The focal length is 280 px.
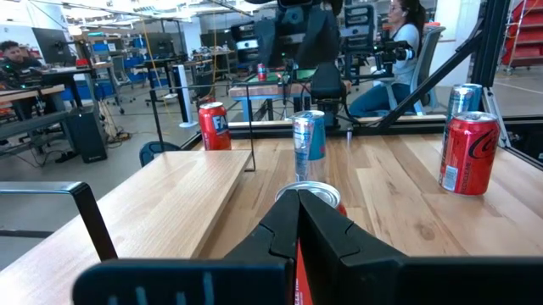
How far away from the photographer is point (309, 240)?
83 millimetres

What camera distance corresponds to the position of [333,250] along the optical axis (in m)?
0.06

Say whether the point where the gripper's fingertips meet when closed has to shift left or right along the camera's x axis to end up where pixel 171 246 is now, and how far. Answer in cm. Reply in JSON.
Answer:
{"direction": "left", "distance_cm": 12.1}

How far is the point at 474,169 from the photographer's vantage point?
398 mm

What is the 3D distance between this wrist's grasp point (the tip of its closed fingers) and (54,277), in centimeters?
29.6

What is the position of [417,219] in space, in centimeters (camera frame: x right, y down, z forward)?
(20.3, 9.0, 38.3)

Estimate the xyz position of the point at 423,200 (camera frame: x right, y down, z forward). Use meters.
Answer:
(0.234, 0.071, 0.426)

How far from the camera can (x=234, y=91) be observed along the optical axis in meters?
1.88

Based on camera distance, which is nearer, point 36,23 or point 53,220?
point 53,220

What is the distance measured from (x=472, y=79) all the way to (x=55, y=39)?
14.592ft

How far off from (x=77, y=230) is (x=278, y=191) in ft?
0.97

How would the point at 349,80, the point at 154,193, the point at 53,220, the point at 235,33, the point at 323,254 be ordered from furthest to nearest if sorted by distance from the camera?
the point at 53,220
the point at 349,80
the point at 154,193
the point at 235,33
the point at 323,254

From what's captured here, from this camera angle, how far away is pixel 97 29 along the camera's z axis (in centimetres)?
373.2

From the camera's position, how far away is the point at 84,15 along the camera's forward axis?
3677 millimetres

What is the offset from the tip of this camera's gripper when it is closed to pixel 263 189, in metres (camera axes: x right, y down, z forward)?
(-0.028, 0.044, 0.393)

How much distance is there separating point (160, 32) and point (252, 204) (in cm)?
400.8

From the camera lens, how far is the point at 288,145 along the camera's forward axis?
70.7cm

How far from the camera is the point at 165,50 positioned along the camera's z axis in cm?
377.2

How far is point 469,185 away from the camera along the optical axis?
0.41 meters

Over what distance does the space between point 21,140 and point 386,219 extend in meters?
4.46

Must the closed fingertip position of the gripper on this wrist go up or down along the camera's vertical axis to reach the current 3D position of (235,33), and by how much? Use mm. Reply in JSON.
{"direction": "up", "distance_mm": 183}

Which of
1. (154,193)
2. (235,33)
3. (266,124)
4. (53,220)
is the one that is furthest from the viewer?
(53,220)

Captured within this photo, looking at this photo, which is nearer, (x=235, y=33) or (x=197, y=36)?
(x=235, y=33)

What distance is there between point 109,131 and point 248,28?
4.18 m

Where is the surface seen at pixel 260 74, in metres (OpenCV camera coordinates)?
(-0.098, -0.629, 2.157)

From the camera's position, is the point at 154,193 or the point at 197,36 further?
the point at 197,36

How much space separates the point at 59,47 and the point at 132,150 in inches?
66.19
